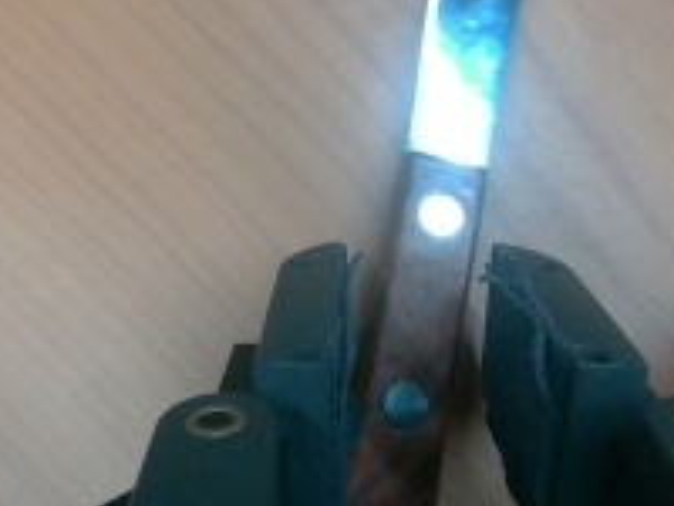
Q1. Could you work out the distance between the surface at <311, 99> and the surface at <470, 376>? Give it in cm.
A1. 5.2 centimetres.

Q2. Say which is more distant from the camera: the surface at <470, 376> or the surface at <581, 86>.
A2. The surface at <581, 86>.

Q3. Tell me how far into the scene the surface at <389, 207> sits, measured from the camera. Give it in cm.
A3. 11.2 centimetres.

